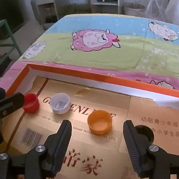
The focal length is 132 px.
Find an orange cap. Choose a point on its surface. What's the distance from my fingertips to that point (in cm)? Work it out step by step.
Where the fingertips would meet: at (99, 125), depth ≈ 12.9 cm
Orange cap: at (100, 121), depth ≈ 16.3 cm
Ahead = object depth - fingertip depth = 16.3 - 12.9 = 3.4 cm
Right of the fingertips ≈ 0.1 cm
Down from the fingertips ≈ 0.5 cm
Total distance = sqrt(ahead^2 + right^2 + down^2) = sqrt(3.4^2 + 0.1^2 + 0.5^2) = 3.4 cm
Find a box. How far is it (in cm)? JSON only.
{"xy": [122, 81], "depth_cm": 17.7}
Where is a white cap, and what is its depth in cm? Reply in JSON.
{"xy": [59, 103], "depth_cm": 18.4}
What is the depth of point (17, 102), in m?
0.132
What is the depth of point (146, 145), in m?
0.080
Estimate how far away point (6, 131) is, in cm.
16.2
